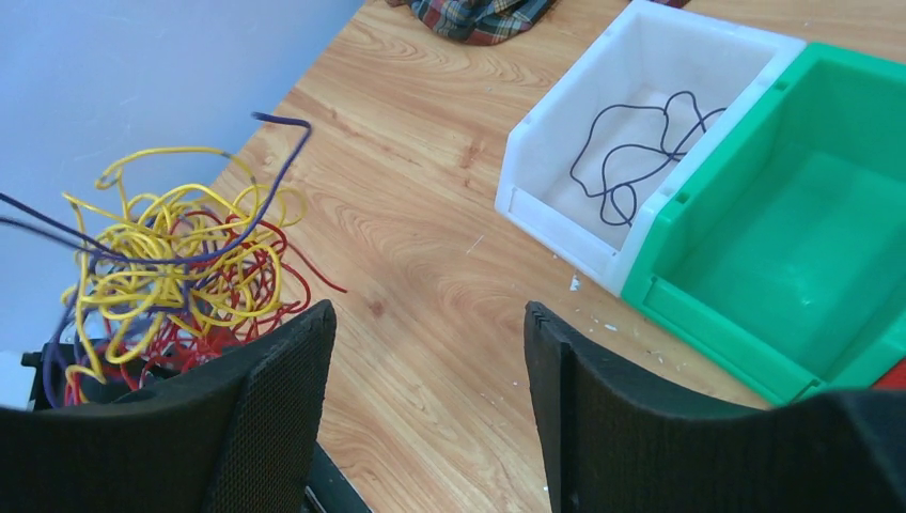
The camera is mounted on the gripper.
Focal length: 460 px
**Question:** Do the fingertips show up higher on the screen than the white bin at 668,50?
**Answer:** no

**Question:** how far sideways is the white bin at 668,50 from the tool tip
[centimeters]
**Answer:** 16.8 cm right

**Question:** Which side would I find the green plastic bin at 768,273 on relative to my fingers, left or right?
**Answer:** right

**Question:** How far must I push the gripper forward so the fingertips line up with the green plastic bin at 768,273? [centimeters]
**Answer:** 10.1 cm

